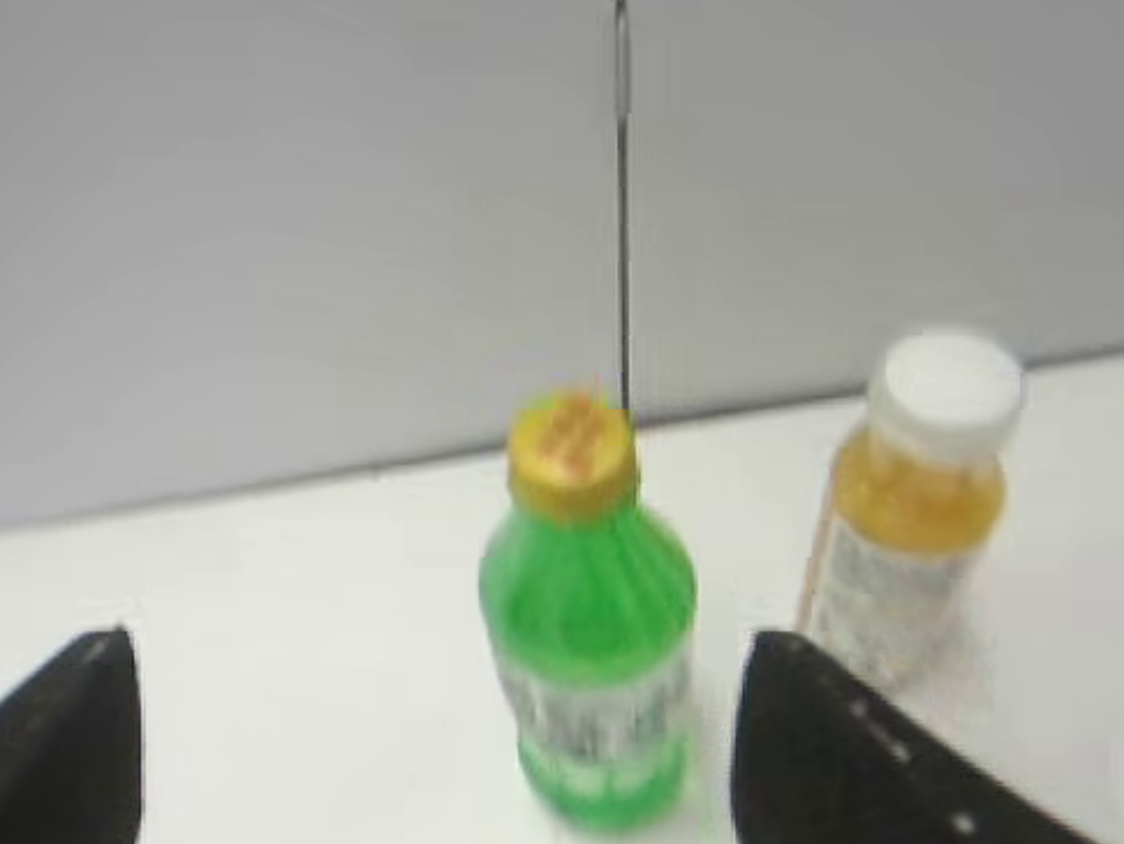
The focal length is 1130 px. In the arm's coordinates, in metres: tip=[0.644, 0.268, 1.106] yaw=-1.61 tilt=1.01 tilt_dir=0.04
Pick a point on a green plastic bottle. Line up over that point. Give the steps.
Green plastic bottle: at (590, 623)
Spot straight below the gripper: below the image
Offset right in the image: about 0.026 m
Offset up in the image: about 0.095 m
Image right, in the arm's axes = (cos(yaw), sin(yaw)) = (cos(-1.61), sin(-1.61)) = (-0.039, -0.999)
Image up, in the arm's axes = (-sin(yaw), cos(yaw)) = (0.999, -0.039)
Move = offset right * image right + offset up * image up = 0.026 * (-0.039, -0.999) + 0.095 * (0.999, -0.039) = (0.094, -0.030) m
Goal = tip + move = (0.644, 0.268) + (0.094, -0.030) = (0.738, 0.238) m
Distance to move = sqrt(0.094^2 + (-0.030)^2) = 0.099 m
Lined up already (within 0.02 m)? 0.099 >= 0.02, so no
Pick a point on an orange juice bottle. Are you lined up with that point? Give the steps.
Orange juice bottle: at (910, 512)
Spot straight below the gripper: below the image
Offset right in the image: about 0.130 m
Offset up in the image: about 0.146 m
Image right, in the arm's axes = (cos(yaw), sin(yaw)) = (cos(-1.61), sin(-1.61)) = (-0.039, -0.999)
Image up, in the arm's axes = (-sin(yaw), cos(yaw)) = (0.999, -0.039)
Move = offset right * image right + offset up * image up = 0.130 * (-0.039, -0.999) + 0.146 * (0.999, -0.039) = (0.141, -0.136) m
Goal = tip + move = (0.644, 0.268) + (0.141, -0.136) = (0.785, 0.132) m
Distance to move = sqrt(0.141^2 + (-0.136)^2) = 0.196 m
Lined up (within 0.02 m)? 0.196 >= 0.02, so no
